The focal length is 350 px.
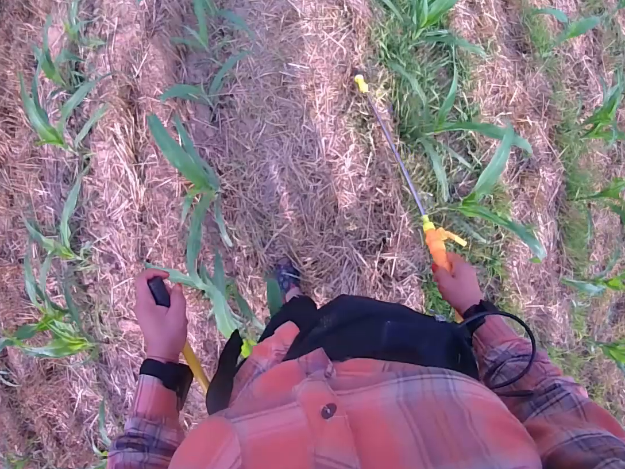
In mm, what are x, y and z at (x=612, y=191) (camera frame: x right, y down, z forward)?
(1144, -144, 981)

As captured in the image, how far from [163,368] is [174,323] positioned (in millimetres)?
61

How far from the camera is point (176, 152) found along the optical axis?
0.813 m

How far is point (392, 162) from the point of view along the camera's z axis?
3.723ft

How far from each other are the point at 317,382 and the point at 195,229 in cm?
71.2

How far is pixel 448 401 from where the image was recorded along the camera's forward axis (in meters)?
0.219

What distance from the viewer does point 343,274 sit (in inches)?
46.01

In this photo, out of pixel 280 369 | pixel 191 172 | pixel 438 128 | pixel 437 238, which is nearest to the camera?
pixel 280 369

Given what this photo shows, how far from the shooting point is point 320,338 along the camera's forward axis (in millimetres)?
387

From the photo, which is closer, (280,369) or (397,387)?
(397,387)

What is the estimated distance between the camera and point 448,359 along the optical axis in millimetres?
347

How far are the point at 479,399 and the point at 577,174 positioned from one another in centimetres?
149.8

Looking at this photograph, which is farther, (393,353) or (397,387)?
(393,353)

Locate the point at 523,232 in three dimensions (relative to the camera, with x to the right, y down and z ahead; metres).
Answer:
(0.572, 0.003, 0.839)

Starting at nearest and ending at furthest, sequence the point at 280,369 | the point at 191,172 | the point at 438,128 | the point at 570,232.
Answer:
1. the point at 280,369
2. the point at 191,172
3. the point at 438,128
4. the point at 570,232

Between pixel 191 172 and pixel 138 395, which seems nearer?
pixel 138 395

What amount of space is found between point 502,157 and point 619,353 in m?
1.067

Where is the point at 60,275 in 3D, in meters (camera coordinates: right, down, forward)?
(-1.003, 0.179, 1.135)

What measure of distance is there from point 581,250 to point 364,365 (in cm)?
141.8

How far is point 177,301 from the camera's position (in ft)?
1.397

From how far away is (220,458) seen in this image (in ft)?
0.657

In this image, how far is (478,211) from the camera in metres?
0.947

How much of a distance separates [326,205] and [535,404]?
950 mm
